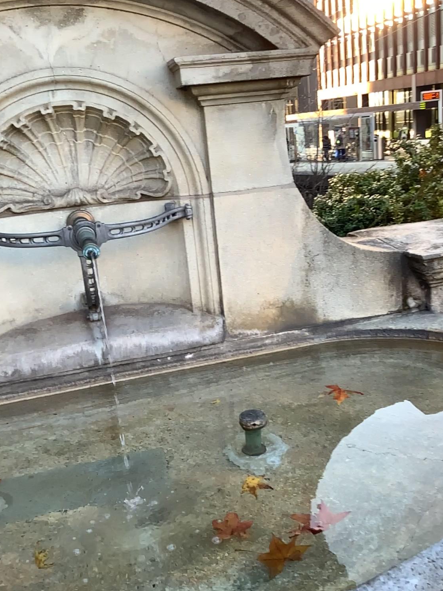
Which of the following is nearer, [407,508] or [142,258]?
[407,508]

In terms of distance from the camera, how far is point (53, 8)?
6.42 feet

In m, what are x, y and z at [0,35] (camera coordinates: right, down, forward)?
(-0.68, -0.80, 1.94)

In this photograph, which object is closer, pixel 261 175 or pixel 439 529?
pixel 439 529

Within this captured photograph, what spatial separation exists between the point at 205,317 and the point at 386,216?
1651 millimetres

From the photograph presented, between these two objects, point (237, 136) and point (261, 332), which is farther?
point (261, 332)

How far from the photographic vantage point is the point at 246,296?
2339mm

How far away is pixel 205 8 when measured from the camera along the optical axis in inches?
79.1

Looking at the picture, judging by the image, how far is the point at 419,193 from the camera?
3.60 metres

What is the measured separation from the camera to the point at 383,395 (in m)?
2.46

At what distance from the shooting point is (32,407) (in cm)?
225

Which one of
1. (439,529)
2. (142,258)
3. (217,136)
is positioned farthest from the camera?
(142,258)

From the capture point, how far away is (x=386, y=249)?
2.41 m

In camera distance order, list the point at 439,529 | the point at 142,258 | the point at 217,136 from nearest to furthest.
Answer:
the point at 439,529
the point at 217,136
the point at 142,258

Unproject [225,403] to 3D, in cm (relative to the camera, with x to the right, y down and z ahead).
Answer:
(2, 41, 237)

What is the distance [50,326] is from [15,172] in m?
0.55

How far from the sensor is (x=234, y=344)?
2.37m

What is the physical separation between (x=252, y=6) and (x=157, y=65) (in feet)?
1.19

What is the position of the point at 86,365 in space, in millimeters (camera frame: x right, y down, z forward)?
(-474, 245, 2234)

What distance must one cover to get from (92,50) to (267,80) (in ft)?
1.89

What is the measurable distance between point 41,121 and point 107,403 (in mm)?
1010

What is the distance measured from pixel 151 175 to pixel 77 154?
0.26 m

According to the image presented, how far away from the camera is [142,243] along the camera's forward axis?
7.55 feet
